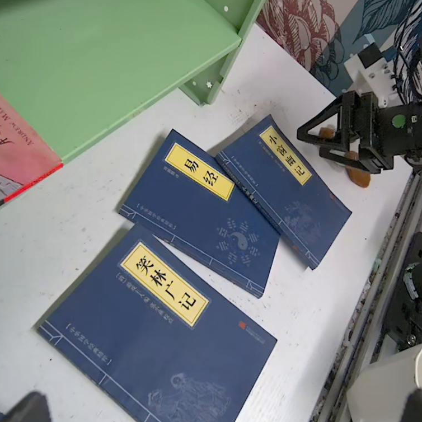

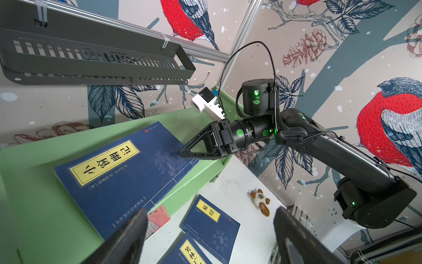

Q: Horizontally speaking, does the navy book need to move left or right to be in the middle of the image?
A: Right.
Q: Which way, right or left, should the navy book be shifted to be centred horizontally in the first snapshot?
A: Right.
